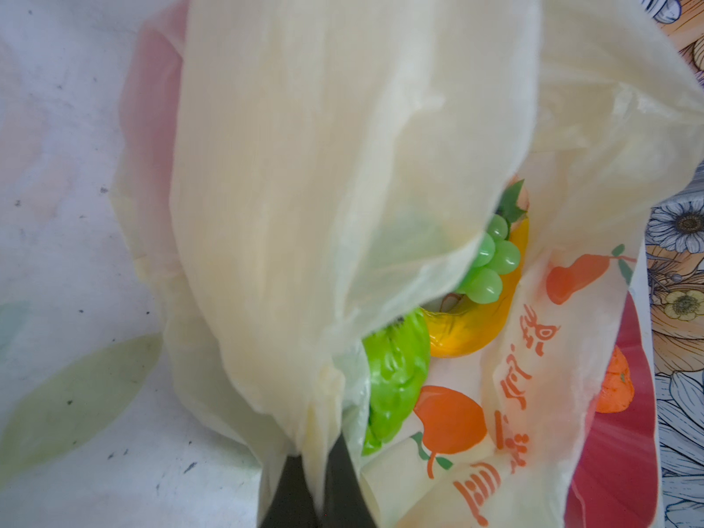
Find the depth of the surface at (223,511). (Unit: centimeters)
12.4

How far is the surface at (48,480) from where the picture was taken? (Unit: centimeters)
8.9

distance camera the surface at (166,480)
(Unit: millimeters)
111

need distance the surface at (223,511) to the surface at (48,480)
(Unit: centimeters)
6.5

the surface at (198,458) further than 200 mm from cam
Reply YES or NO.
NO.

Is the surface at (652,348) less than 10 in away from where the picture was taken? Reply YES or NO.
NO.

